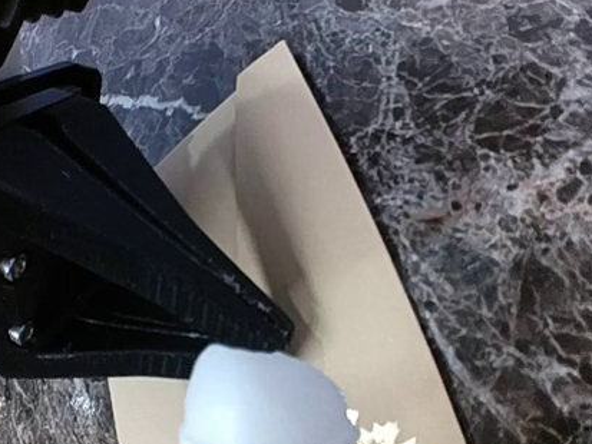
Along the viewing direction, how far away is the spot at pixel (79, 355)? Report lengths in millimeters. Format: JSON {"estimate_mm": 109}
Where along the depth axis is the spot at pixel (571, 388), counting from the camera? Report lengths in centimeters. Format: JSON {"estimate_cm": 7.5}
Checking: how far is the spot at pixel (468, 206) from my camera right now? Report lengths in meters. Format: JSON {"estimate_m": 0.097}
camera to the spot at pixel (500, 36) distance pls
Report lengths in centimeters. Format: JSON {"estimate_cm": 10.1}
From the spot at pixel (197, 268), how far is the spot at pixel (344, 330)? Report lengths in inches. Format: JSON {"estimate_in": 1.4}
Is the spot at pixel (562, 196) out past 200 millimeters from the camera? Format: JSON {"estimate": false}
